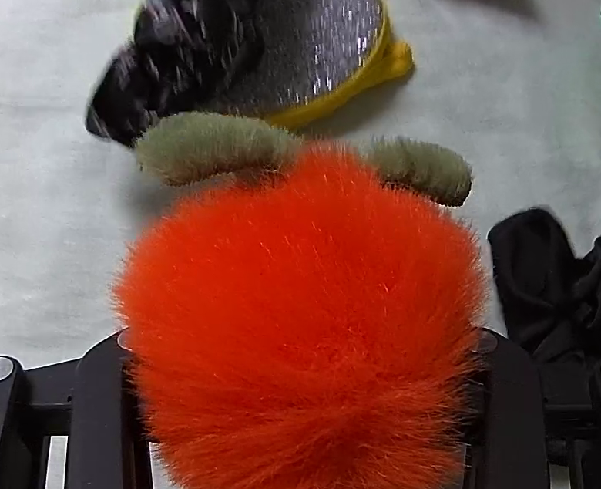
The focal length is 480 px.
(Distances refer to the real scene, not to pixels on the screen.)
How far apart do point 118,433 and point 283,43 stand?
0.15 m

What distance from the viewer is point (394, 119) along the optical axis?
19.0 cm

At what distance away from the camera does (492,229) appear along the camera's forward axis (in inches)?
6.72

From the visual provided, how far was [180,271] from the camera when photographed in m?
0.08

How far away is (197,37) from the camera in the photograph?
0.15 m

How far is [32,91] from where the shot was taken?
17.5 centimetres

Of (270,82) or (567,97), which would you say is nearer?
(270,82)

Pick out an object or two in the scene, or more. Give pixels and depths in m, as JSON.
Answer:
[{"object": "black patterned cloth", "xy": [193, 7], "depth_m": 0.145}, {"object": "orange pompom", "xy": [301, 338], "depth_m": 0.068}]

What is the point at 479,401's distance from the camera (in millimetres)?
73

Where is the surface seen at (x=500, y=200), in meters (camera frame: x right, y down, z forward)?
(0.081, -0.015, 0.179)

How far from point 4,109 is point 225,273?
0.16m

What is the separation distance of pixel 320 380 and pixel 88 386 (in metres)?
0.04

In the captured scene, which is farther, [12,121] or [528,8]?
[528,8]

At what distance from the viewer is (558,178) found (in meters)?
0.19

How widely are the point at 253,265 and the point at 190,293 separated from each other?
11 mm

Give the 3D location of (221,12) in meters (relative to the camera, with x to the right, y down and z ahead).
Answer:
(-0.028, -0.079, 0.147)

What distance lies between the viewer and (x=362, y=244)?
0.07 metres

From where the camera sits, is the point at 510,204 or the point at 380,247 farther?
the point at 510,204
